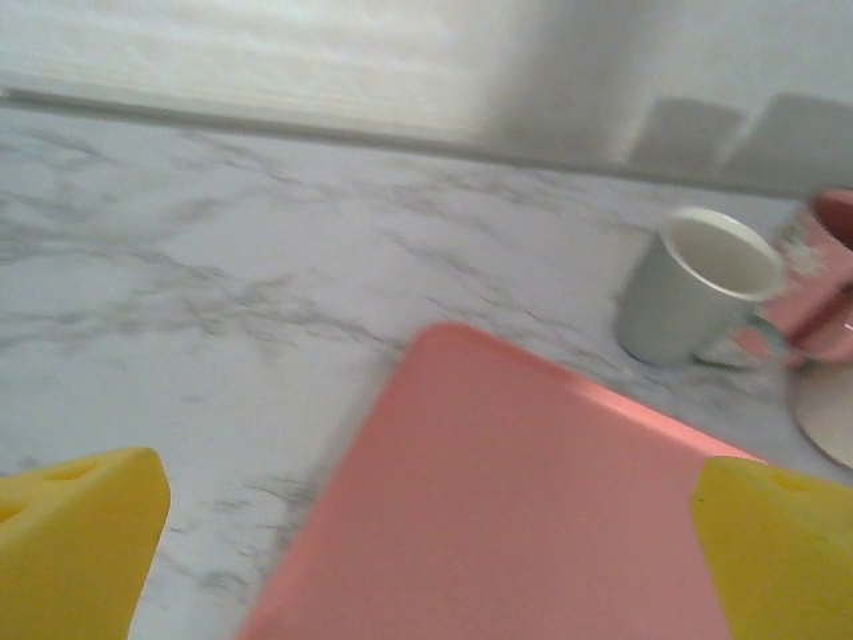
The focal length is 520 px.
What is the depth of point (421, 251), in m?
0.434
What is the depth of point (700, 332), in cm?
34.6
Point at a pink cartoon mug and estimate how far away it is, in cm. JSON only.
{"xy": [813, 312], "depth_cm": 36.7}
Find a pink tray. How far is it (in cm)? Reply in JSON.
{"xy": [504, 500], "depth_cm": 31.3}
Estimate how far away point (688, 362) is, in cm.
40.9
